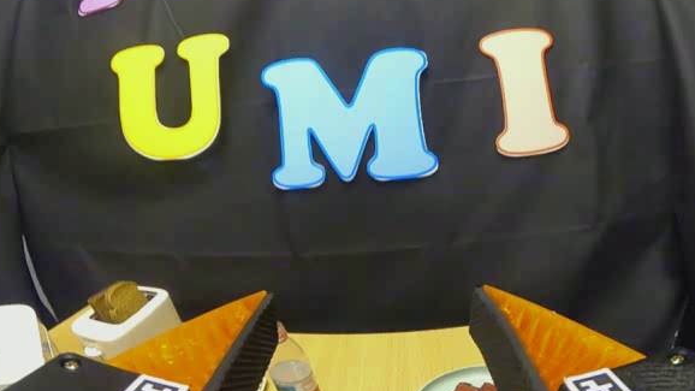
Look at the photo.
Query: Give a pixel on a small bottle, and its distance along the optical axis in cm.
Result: <295, 385>, 47.7 cm
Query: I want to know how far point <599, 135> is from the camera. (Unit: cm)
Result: 73.1 cm
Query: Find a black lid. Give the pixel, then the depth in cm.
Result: I don't see a black lid.
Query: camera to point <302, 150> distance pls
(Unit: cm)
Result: 83.4 cm
